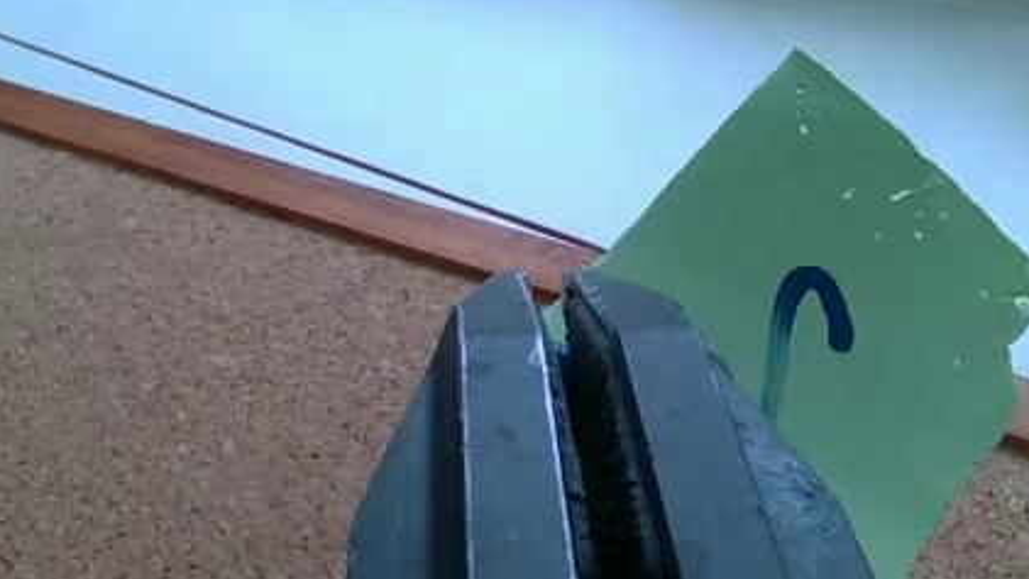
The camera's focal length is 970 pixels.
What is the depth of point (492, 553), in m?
0.060
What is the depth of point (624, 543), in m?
0.064
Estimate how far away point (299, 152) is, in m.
0.273
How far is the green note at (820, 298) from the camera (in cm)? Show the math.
Real span ≈ 5.2 cm
Edge pixels: (681, 174), (991, 450)
Span in the image = sqrt((991 - 681)^2 + (450 - 174)^2) = 415 px
Distance = focal length * real span / span in the image = 970 * 5.2 / 415 = 12.2 cm
